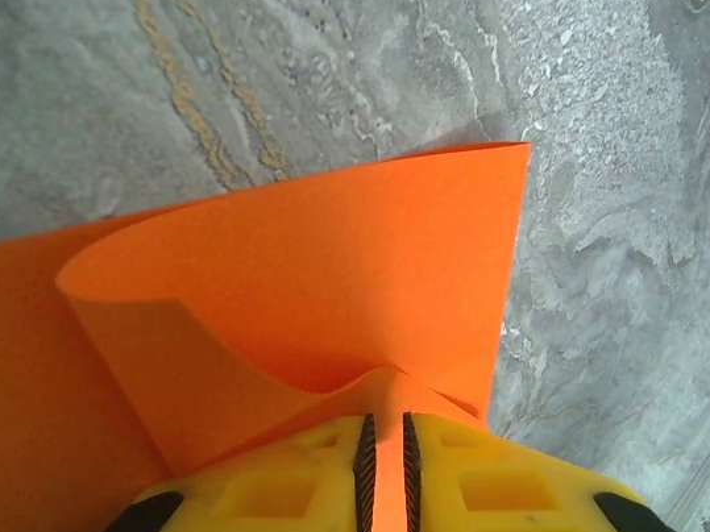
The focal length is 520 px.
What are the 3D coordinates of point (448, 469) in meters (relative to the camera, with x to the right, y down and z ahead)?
(0.013, 0.027, 0.069)

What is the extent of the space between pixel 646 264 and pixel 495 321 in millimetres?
94

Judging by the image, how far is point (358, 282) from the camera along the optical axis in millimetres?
83

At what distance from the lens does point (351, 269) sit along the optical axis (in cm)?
8.1

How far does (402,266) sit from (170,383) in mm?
41

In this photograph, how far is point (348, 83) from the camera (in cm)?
6.8

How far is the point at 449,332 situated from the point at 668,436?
0.939 feet

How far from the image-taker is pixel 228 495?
64mm

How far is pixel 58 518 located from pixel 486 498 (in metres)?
0.054

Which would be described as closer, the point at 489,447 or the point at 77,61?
the point at 77,61

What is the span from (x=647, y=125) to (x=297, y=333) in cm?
11.8

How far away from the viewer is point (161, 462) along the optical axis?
0.233ft

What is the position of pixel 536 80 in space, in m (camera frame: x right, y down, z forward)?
(0.035, -0.035, 0.096)

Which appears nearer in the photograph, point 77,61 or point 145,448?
point 77,61

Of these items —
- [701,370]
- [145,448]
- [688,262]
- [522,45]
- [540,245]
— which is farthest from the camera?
[701,370]

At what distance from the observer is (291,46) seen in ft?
0.199

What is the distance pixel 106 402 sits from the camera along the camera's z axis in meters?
0.063

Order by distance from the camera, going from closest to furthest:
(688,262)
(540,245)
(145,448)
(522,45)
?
(145,448)
(522,45)
(540,245)
(688,262)

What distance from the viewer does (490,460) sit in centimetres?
7.1

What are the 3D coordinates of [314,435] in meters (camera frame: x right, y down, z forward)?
(-0.006, 0.026, 0.080)

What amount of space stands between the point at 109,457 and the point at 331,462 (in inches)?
1.10

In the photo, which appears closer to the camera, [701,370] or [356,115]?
[356,115]

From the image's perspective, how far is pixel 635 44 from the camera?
118 mm
